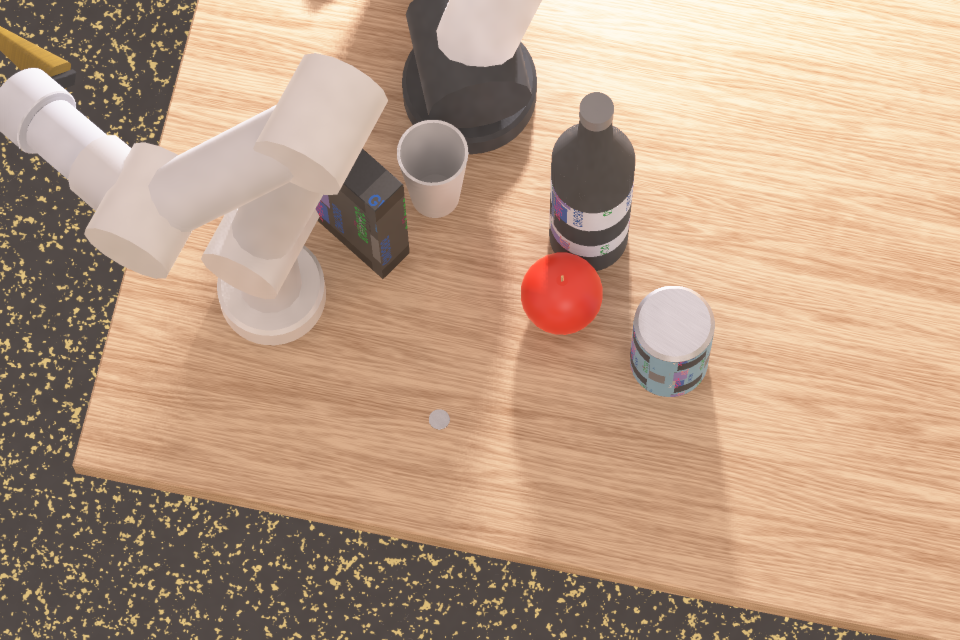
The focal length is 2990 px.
The distance from the camera to the box at 369,215 is 2.72 meters.
The bottle at 592,186 sits 2.67 meters from the camera.
From the lens, the cup at 433,166 is about 2.88 meters away.
In this image, the depth of the surface at 259,7 is roughly 2.96 meters.
Looking through the camera, the can at 671,341 is about 2.72 meters away.
The surface at 106,129 lies at roughly 3.80 meters from the camera.
distance from the bottle at 592,186 to the can at 671,341 is roughly 0.16 meters
